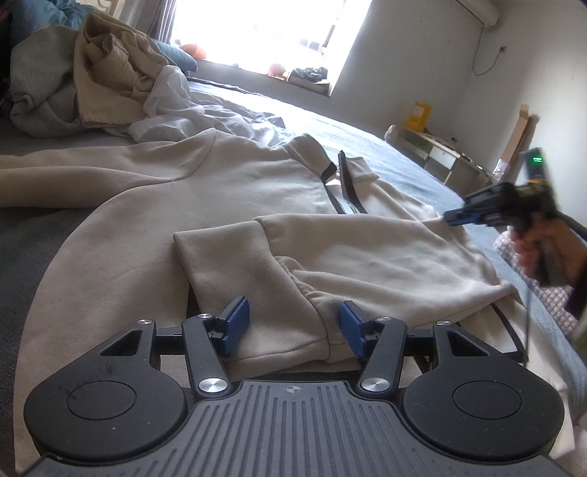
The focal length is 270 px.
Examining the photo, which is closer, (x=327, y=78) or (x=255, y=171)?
(x=255, y=171)

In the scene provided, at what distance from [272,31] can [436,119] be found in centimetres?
176.3

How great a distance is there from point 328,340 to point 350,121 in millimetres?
2271

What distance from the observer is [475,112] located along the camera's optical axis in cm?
181.5

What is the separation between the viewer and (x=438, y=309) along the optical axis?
0.20 m

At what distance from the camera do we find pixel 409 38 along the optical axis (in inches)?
66.99

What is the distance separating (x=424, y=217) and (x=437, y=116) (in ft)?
7.33

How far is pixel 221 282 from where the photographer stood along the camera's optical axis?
15.5cm

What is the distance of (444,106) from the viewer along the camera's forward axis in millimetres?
2011

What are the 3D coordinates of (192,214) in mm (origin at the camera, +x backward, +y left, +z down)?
(-205, 81, -21)

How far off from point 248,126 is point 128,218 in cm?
33.4

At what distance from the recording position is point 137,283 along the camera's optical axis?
0.13 m

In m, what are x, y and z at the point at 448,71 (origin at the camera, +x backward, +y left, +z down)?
(-1.845, -1.379, -1.525)

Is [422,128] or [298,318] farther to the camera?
[422,128]

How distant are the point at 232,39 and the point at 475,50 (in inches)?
91.98

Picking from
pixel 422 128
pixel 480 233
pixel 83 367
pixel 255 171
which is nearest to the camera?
pixel 83 367

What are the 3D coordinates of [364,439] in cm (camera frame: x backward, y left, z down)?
(-4.2, -1.4, 3.9)

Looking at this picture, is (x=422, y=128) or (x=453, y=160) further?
(x=422, y=128)

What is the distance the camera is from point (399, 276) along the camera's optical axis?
0.24 metres

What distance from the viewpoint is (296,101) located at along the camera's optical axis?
201.5cm

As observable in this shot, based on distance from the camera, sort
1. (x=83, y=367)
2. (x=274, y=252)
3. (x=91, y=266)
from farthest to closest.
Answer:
(x=274, y=252) → (x=91, y=266) → (x=83, y=367)

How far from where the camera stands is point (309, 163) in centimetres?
41.6

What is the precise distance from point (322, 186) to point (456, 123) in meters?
2.40
